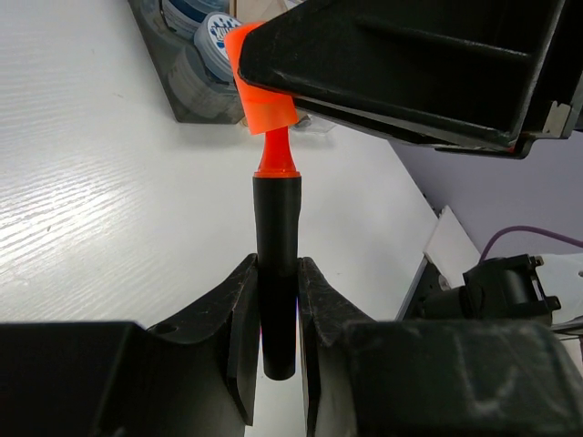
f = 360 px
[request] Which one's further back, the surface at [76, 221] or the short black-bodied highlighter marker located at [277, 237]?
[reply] It would be the surface at [76, 221].
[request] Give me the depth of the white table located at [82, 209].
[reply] Its depth is about 23.9 cm.
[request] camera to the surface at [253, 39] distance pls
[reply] 9.7 cm, roughly.
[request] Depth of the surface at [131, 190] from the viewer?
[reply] It's about 26.9 cm away.
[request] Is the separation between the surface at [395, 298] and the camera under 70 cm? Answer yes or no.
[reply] yes
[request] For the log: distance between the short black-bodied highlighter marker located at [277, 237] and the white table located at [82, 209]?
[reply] 18.3 cm or so.
